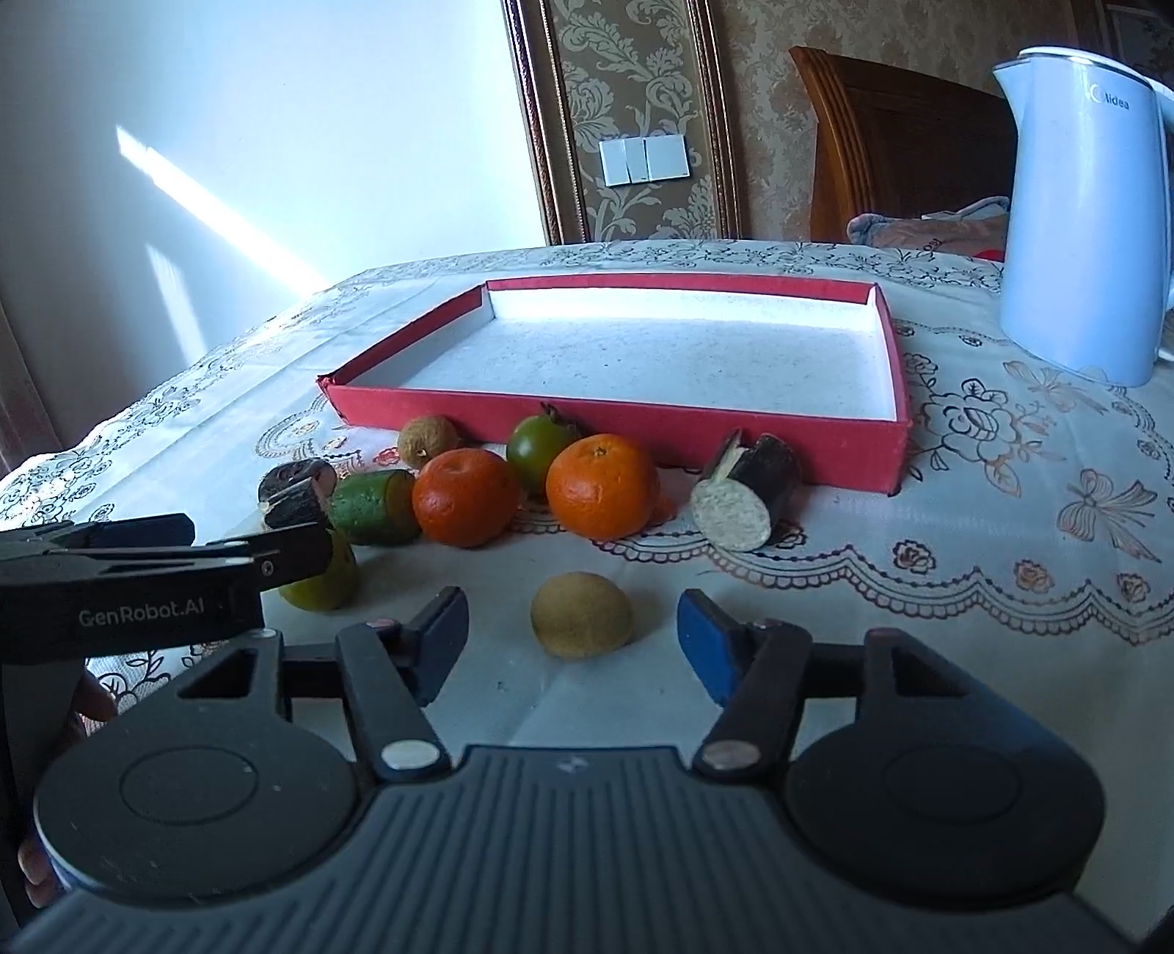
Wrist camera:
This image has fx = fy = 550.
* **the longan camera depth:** 0.158 metres
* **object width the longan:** 0.031 metres
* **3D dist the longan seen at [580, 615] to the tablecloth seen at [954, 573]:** 0.136 metres
